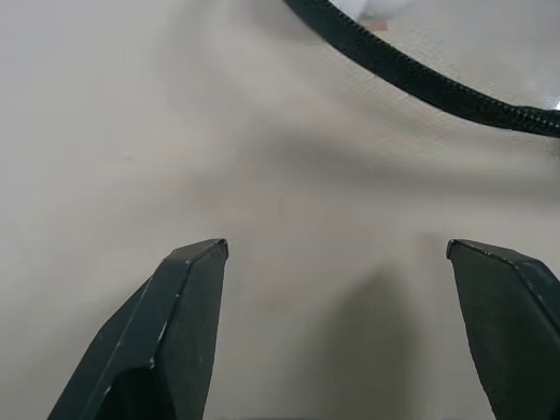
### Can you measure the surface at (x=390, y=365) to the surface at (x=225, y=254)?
Around 0.052 meters.

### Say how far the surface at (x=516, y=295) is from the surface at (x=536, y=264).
Around 0.008 meters.

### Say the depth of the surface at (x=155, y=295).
Around 0.071 meters.

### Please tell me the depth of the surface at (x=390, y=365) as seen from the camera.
Around 0.107 meters.

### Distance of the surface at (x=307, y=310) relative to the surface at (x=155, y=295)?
Around 0.059 meters.

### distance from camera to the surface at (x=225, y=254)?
Around 0.102 meters.

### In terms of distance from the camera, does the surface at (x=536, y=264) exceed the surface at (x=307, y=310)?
Nope.

